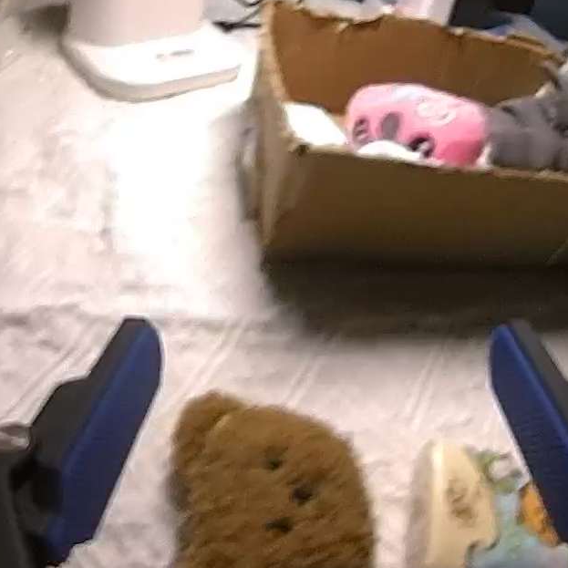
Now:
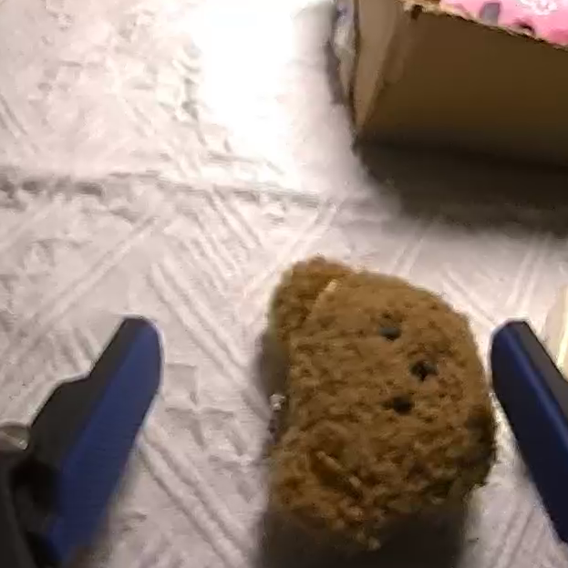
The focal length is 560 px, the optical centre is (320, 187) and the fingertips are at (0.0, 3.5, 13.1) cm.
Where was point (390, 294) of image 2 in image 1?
[274, 428]
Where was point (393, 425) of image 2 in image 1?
[274, 543]
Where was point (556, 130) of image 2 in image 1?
[456, 238]
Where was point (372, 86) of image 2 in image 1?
[273, 211]
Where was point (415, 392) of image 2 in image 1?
[294, 515]
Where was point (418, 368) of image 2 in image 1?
[296, 495]
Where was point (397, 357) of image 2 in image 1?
[277, 486]
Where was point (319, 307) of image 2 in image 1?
[212, 440]
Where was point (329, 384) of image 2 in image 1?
[220, 509]
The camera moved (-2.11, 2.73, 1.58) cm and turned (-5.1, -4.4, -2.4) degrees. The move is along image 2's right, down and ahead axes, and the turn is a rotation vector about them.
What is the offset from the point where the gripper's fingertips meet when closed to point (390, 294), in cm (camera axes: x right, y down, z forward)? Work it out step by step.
In image 1: (274, 428)
Lens distortion: noticeable, but triangulation still works here
Corrected for the turn = (274, 428) rotated by (5.1, 4.4, 2.4) degrees = (309, 369)
Disparity in x = 309 - 390 = -81 px
Pixels from centre = 309 - 320 = -11 px
Depth = (focal length * move right - pixels from centre * move ahead) / disparity = (560 * (-2.11) - (-11) * 1.58) / (-81) = (-1181.6 - (-17.38)) / (-81) = -1164.22 / (-81) = 14.4 cm
Right of the camera = (x - centre x) * depth / focal length = (390 - 320) * 14.4 / 560 = 1.8 cm
Down from the camera = (y - centre y) * depth / focal length = (294 - 187) * 14.4 / 560 = 2.8 cm
From the fingertips = (right, down, depth) - fingertips = (1.8, 2.8, 14.4) - (0.0, 3.5, 13.1) = (1.8, -0.7, 1.3) cm
Between the fingers? maybe
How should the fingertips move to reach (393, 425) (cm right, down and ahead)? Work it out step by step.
In image 1: (274, 543)
Lens distortion: too large to triangulate
Depth ~ 11.1 cm
Right of the camera ~ 1.6 cm
Down from the camera ~ 5.1 cm
From the fingertips = (right, down, depth) - fingertips = (1.6, 5.1, 11.1) - (0.0, 3.5, 13.1) = (1.6, 1.6, -2.0) cm
Between the fingers? maybe
